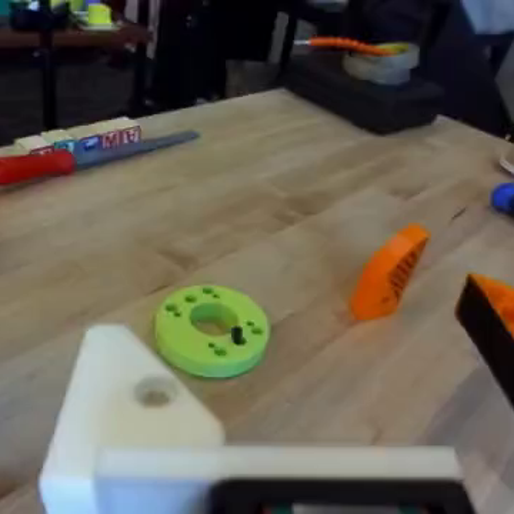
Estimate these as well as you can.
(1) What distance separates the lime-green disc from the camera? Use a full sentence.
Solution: The distance from the camera to the lime-green disc comes out to 419 mm.
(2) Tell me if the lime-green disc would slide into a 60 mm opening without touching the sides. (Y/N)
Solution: N
